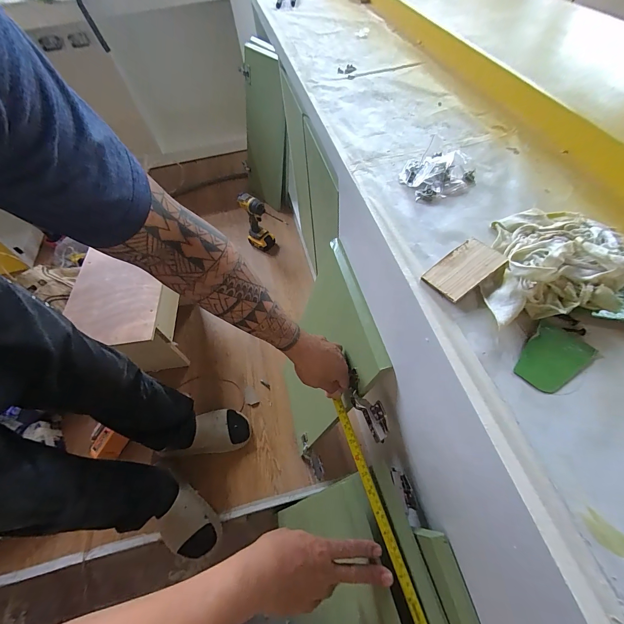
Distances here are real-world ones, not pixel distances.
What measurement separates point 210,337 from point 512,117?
3.588 feet

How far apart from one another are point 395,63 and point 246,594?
920mm

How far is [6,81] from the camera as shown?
16.1 cm

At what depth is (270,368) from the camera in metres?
1.108

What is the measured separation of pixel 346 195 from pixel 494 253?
0.921 ft

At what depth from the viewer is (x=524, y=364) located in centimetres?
26.7

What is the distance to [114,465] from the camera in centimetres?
68.3

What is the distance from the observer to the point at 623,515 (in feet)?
0.679

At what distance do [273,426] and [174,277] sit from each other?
2.475 ft

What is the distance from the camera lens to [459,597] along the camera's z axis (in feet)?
1.241

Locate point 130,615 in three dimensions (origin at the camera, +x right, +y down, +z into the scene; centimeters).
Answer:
(-15.5, 25.9, 25.6)

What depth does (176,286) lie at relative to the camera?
1.200 ft

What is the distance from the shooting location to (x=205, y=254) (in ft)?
1.134

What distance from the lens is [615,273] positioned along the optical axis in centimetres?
27.0

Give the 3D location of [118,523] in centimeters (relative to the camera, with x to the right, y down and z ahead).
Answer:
(-43.4, 47.5, 67.6)

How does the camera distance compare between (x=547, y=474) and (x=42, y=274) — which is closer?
(x=547, y=474)

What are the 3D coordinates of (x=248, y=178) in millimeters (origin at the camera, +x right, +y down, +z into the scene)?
(-361, -761, 1712)

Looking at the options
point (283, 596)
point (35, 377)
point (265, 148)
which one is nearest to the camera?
point (283, 596)

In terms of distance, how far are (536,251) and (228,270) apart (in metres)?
0.327

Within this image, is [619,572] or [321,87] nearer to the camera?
[619,572]

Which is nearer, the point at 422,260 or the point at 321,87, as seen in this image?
the point at 422,260

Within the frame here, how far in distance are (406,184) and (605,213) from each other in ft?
0.787

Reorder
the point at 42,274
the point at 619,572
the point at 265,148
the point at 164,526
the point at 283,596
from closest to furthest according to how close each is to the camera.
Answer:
the point at 619,572
the point at 283,596
the point at 164,526
the point at 42,274
the point at 265,148
